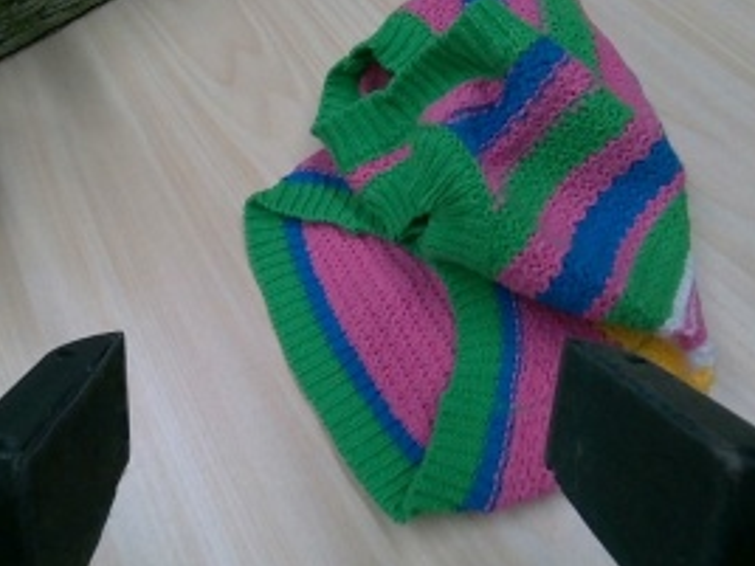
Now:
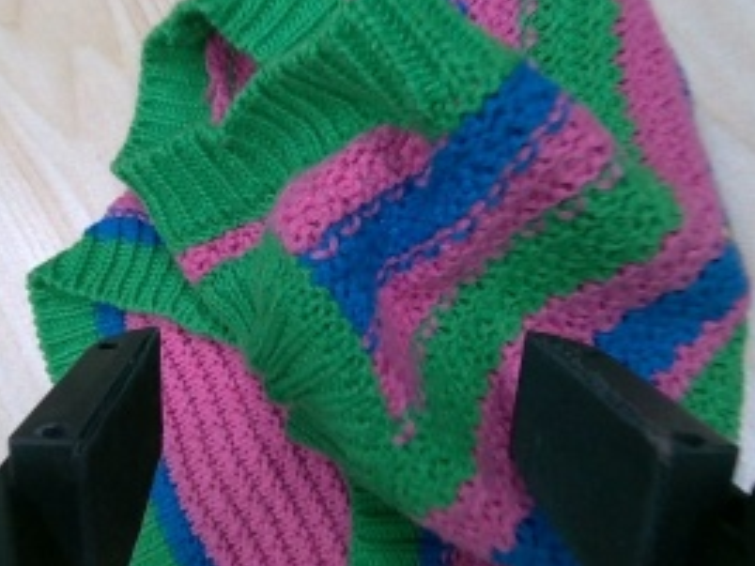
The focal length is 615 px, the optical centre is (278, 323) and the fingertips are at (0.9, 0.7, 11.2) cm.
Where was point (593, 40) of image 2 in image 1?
[579, 31]
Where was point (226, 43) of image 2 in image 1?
[379, 68]
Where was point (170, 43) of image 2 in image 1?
[344, 71]
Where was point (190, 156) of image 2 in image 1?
[366, 110]
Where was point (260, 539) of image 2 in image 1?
[396, 347]
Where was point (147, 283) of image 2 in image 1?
[321, 204]
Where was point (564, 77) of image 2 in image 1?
[566, 46]
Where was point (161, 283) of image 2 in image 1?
[330, 204]
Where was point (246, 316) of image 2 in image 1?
[393, 199]
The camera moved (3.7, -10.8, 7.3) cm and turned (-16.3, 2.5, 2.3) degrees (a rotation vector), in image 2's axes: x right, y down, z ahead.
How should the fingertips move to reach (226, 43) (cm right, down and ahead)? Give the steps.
Same point in image 1: (379, 68)
Lens distortion: small
Corrected for the turn = (379, 68) rotated by (16.3, -2.5, -2.3) degrees = (352, -173)
Disparity in y = -173 - 43 = -216 px
Pixels from centre = -173 - 323 = -496 px
Depth = (focal length * move down - pixels from centre * move ahead) / disparity = (615 * (-10.8) - (-496) * 7.3) / (-216) = (-6642 - (-3620.8)) / (-216) = -3021.2 / (-216) = 14.0 cm
Right of the camera = (x - centre x) * depth / focal length = (226 - 278) * 14.0 / 615 = -1.2 cm
Down from the camera = (y - centre y) * depth / focal length = (43 - 323) * 14.0 / 615 = -6.4 cm
From the fingertips = (right, down, depth) - fingertips = (-1.2, -6.4, 14.0) - (0.9, 0.7, 11.2) = (-2.1, -7.1, 2.8) cm
Between the fingers? no
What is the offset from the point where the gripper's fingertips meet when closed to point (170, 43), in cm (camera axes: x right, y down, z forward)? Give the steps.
Same point in image 1: (344, 71)
Lens distortion: small
Corrected for the turn = (344, 71) rotated by (16.3, -2.5, -2.3) degrees = (310, -169)
Disparity in y = -169 - 43 = -212 px
Pixels from centre = -169 - 323 = -492 px
Depth = (focal length * move down - pixels from centre * move ahead) / disparity = (615 * (-10.8) - (-492) * 7.3) / (-212) = (-6642 - (-3591.6)) / (-212) = -3050.4 / (-212) = 14.4 cm
Right of the camera = (x - centre x) * depth / focal length = (170 - 278) * 14.4 / 615 = -2.5 cm
Down from the camera = (y - centre y) * depth / focal length = (43 - 323) * 14.4 / 615 = -6.6 cm
From the fingertips = (right, down, depth) - fingertips = (-2.5, -6.6, 14.4) - (0.9, 0.7, 11.2) = (-3.4, -7.3, 3.2) cm
Between the fingers? no
